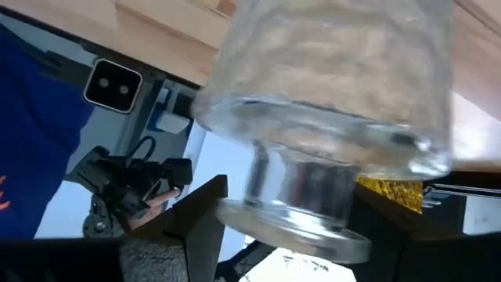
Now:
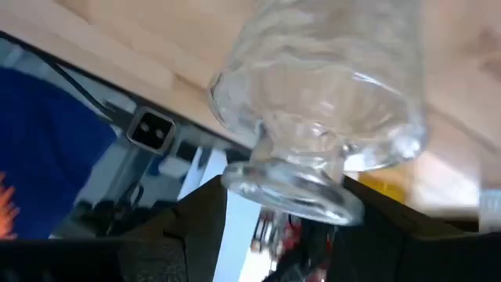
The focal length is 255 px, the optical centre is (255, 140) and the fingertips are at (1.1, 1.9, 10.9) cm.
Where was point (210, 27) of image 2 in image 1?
out of view
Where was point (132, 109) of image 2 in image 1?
[87, 59]
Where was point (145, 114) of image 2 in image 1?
[98, 64]
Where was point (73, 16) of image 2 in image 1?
out of view
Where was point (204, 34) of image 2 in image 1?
out of view
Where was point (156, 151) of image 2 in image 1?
[128, 112]
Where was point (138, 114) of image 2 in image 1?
[94, 66]
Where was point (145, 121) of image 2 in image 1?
[104, 75]
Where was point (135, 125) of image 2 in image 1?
[89, 80]
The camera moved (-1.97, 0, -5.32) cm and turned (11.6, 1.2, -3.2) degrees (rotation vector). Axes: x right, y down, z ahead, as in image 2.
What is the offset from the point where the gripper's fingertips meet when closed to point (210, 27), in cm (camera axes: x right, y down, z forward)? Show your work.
Match in image 1: out of view, so can't triangulate
Depth ≈ 16.4 cm
Right of the camera = (x - centre x) · depth / focal length = (210 - 255) · 16.4 / 255 = -2.9 cm
Down from the camera = (y - centre y) · depth / focal length = (27 - 140) · 16.4 / 255 = -7.3 cm
From the fingertips = (right, down, depth) - fingertips = (-2.9, -7.3, 16.4) - (1.1, 1.9, 10.9) = (-4.0, -9.2, 5.5) cm
Would closing now pinch that exact spot? no
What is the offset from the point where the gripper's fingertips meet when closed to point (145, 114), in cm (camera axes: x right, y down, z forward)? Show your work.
Match in image 1: (98, 64)
Lens distortion: small
Corrected for the turn = (98, 64) rotated by (-11.6, -1.2, 3.2) degrees = (100, 109)
Parallax in x = 100 - 145 = -45 px
Pixels from centre = 100 - 255 = -155 px
Depth = (focal length · move right - pixels from centre · move ahead) / parallax = (255 · (-1.97) - (-155) · (-5.32)) / (-45) = (-502.35 - 824.6) / (-45) = -1326.95 / (-45) = 29.5 cm
Right of the camera = (x - centre x) · depth / focal length = (145 - 255) · 29.5 / 255 = -12.7 cm
Down from the camera = (y - centre y) · depth / focal length = (114 - 140) · 29.5 / 255 = -3.0 cm
From the fingertips = (right, down, depth) - fingertips = (-12.7, -3.0, 29.5) - (1.1, 1.9, 10.9) = (-13.8, -4.9, 18.6) cm
Would closing now pinch that exact spot? no
